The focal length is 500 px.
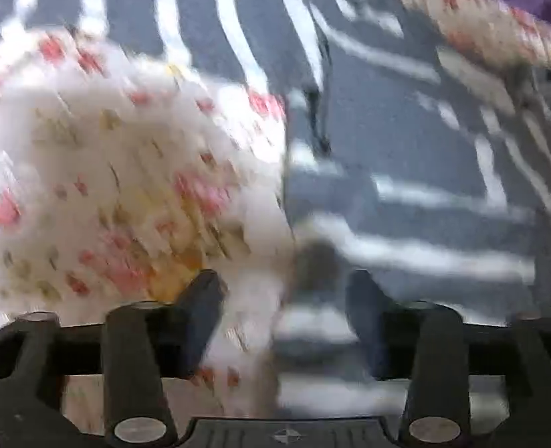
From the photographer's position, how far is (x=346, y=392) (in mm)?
169

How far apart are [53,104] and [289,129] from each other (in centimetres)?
10.8

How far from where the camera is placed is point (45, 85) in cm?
18.7

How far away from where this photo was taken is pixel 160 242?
181mm

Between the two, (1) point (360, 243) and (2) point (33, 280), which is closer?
(2) point (33, 280)

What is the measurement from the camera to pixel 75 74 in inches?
7.71

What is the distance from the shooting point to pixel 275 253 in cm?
19.6

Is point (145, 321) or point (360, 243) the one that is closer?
point (145, 321)

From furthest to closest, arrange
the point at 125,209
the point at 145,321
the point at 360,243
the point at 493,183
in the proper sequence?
the point at 493,183, the point at 360,243, the point at 125,209, the point at 145,321

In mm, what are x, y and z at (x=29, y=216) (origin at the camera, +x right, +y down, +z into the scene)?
(-88, -1, 163)

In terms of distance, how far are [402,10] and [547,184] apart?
0.168 metres

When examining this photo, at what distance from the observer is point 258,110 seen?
0.777 ft

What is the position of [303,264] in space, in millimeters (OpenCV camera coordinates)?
(11, 16, 195)

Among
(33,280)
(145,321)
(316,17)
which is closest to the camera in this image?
(145,321)

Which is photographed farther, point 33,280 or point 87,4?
point 87,4

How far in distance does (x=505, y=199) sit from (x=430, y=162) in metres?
0.050

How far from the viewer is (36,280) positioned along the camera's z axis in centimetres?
15.5

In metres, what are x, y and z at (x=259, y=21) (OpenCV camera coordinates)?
(-0.010, -0.115, 0.268)

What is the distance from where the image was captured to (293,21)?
28.3 cm

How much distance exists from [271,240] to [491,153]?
0.161 meters

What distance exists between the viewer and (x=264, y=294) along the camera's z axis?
185 millimetres

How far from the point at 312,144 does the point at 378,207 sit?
0.042 metres

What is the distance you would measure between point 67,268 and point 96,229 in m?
0.019
